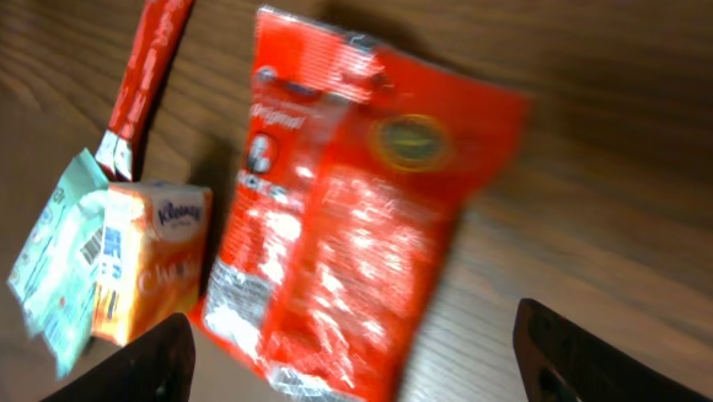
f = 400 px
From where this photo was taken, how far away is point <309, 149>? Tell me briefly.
Approximately 150 millimeters.
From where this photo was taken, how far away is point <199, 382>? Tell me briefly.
Approximately 229 millimeters.
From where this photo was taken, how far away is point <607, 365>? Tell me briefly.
Approximately 70 millimeters.
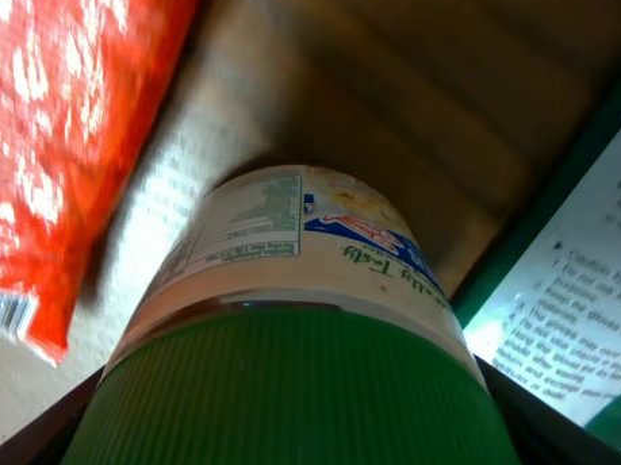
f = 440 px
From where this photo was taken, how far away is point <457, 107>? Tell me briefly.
Approximately 106 millimeters.
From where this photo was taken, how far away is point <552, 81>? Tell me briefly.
Approximately 104 millimeters.
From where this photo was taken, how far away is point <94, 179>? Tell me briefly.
Approximately 88 millimeters.
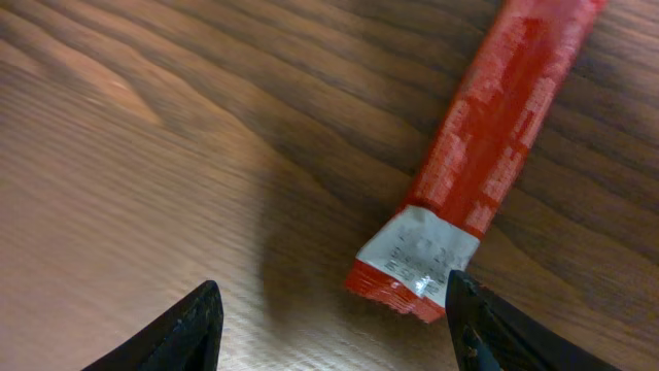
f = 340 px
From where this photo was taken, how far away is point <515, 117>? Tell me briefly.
Approximately 103 millimeters.
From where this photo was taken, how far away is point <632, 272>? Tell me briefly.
Approximately 107 millimeters.
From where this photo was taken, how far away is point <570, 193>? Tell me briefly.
Approximately 112 millimeters.
